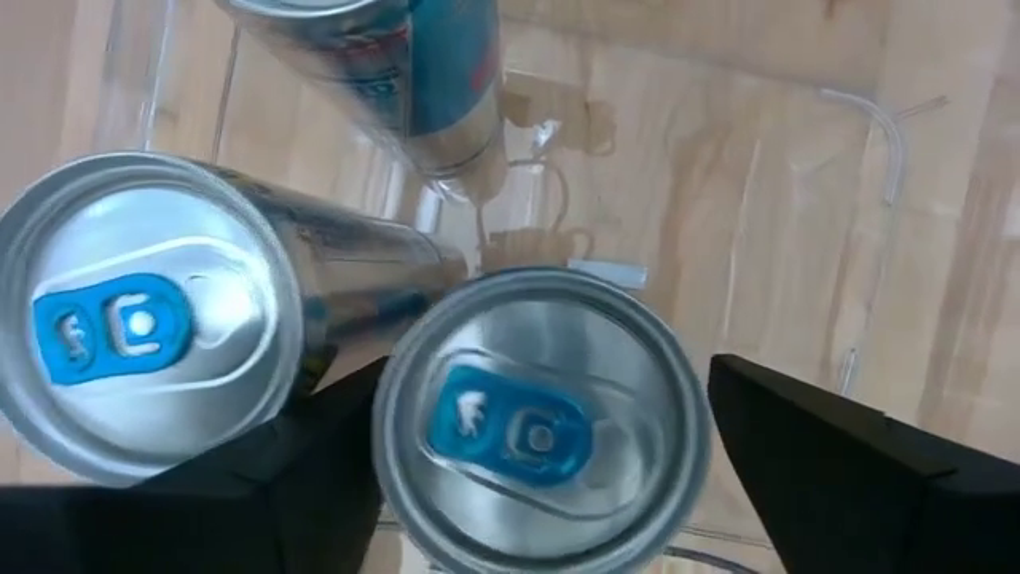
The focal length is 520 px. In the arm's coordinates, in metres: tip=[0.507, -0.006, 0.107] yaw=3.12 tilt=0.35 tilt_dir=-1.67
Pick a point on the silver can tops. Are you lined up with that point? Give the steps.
Silver can tops: at (539, 423)
Going straight down, the gripper lands at: (562, 381)
Error right in the image ≈ -0.008 m
Error up in the image ≈ -0.001 m
Image right, in the arm's axes = (cos(yaw), sin(yaw)) = (cos(3.12), sin(3.12)) = (-1.000, 0.022)
Image up, in the arm's axes = (-sin(yaw), cos(yaw)) = (-0.022, -1.000)
Move = error right * image right + error up * image up = -0.008 * (-1.000, 0.022) + (-0.001) * (-0.022, -1.000) = (0.008, 0.001) m
New position = tip + move = (0.507, -0.006) + (0.008, 0.001) = (0.515, -0.005) m
Distance to move = sqrt(0.008^2 + 0.001^2) = 0.008 m
Lined up (within 0.02 m)? 0.008 < 0.02, so yes
